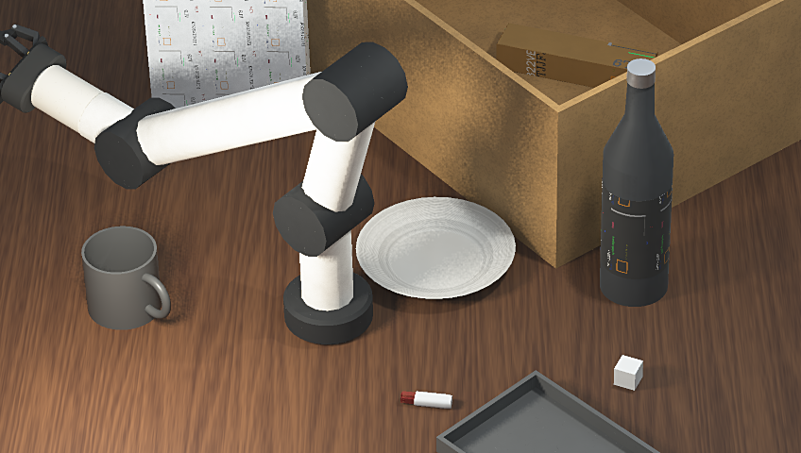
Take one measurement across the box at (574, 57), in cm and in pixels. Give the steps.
Actual size: about 5.6 cm
Endpoints: (570, 83), (579, 37)
Size in pixels = sqrt((579 - 570)^2 + (83 - 37)^2) = 47 px
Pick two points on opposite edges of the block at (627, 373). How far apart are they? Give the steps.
Actual size: about 3.2 cm
Endpoints: (624, 387), (632, 358)
Size in pixels = sqrt((632 - 624)^2 + (387 - 358)^2) = 30 px
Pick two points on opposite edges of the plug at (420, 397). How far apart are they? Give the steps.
Actual size: about 5.4 cm
Endpoints: (402, 396), (451, 401)
Size in pixels = sqrt((451 - 402)^2 + (401 - 396)^2) = 49 px
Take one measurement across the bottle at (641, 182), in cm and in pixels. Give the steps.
Actual size: about 7.4 cm
Endpoints: (603, 181), (672, 183)
Size in pixels = sqrt((672 - 603)^2 + (183 - 181)^2) = 69 px
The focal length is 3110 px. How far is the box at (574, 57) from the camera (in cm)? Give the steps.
Depth = focal length * actual size / size in pixels = 3110 * 5.6 / 47 = 370.6 cm
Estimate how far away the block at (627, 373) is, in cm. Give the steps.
Depth = focal length * actual size / size in pixels = 3110 * 3.2 / 30 = 331.7 cm
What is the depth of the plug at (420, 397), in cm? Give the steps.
Depth = focal length * actual size / size in pixels = 3110 * 5.4 / 49 = 342.7 cm
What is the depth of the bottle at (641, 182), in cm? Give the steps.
Depth = focal length * actual size / size in pixels = 3110 * 7.4 / 69 = 333.5 cm
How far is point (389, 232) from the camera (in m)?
3.524
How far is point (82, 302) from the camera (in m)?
3.458
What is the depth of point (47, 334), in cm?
341.7
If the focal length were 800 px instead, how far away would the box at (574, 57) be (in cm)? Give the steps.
Depth = focal length * actual size / size in pixels = 800 * 5.6 / 47 = 95.3 cm
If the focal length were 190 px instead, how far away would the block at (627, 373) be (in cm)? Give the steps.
Depth = focal length * actual size / size in pixels = 190 * 3.2 / 30 = 20.3 cm
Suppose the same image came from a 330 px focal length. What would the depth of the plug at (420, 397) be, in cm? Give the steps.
Depth = focal length * actual size / size in pixels = 330 * 5.4 / 49 = 36.4 cm
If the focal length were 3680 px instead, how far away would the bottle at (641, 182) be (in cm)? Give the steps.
Depth = focal length * actual size / size in pixels = 3680 * 7.4 / 69 = 394.7 cm
